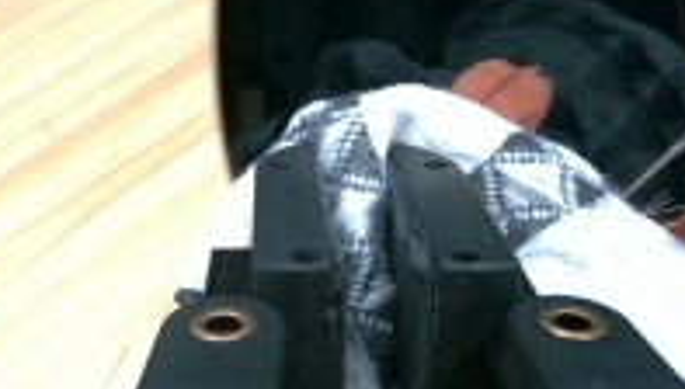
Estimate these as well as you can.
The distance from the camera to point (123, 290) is 0.237 m.
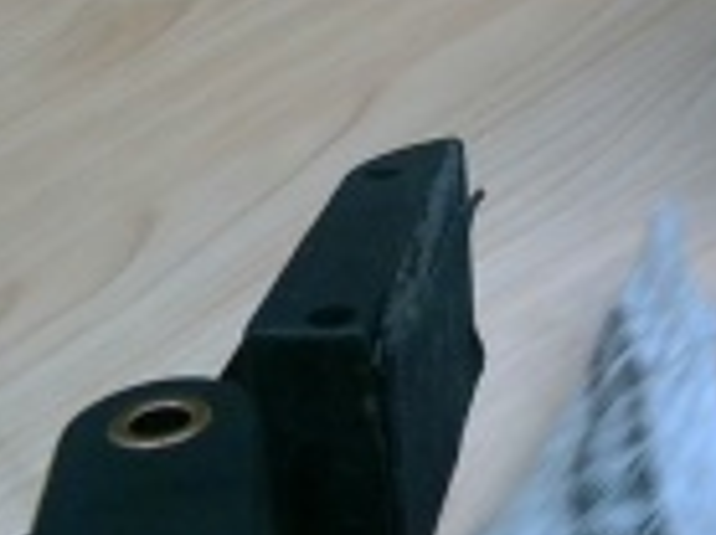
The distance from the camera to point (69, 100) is 0.313 m.
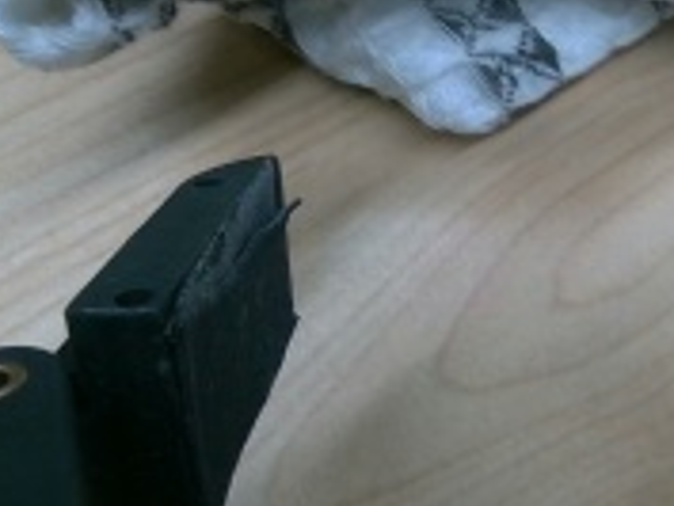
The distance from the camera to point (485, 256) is 0.128 m.
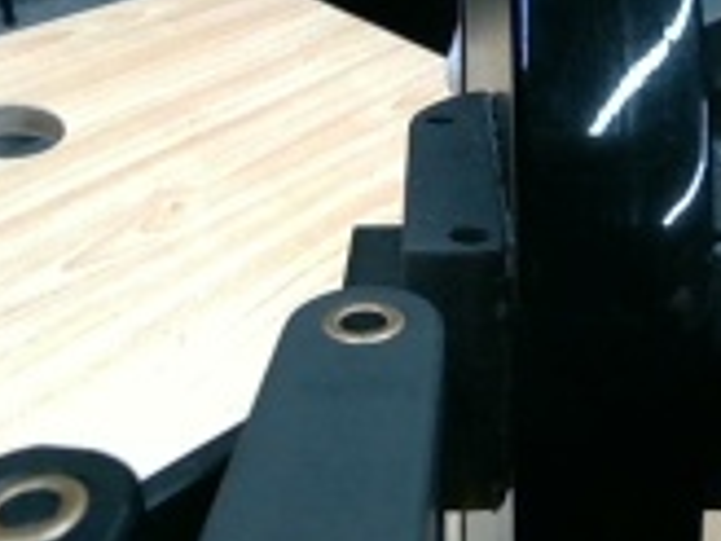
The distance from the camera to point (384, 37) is 0.621 m.
